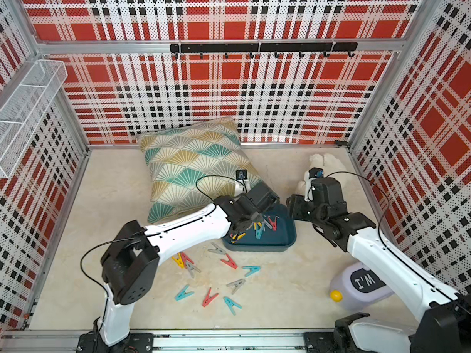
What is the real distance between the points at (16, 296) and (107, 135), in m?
0.690
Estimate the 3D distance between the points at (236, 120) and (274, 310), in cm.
74.5
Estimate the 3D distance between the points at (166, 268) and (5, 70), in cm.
74.8
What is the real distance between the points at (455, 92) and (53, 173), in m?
1.297
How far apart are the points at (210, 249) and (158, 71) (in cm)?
65.2
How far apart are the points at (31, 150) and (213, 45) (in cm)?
68.4
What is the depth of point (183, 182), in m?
0.932
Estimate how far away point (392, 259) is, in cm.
50.1
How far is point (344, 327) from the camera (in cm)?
66.1
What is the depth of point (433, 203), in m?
0.841
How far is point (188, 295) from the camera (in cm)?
84.2
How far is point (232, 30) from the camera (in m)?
0.905
